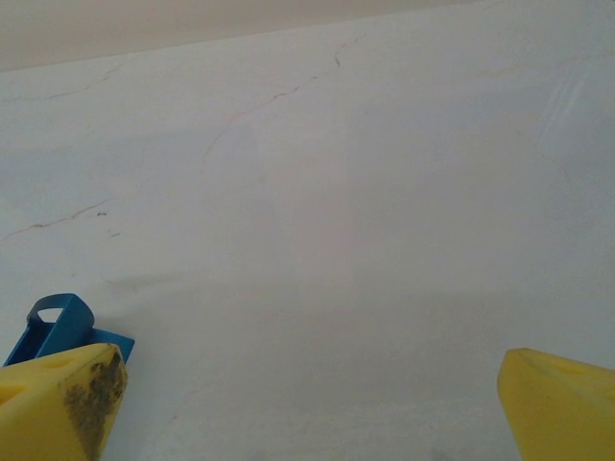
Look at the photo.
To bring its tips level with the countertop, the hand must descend 7 cm.
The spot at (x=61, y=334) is 3 cm above the countertop.
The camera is 16 cm above the countertop.
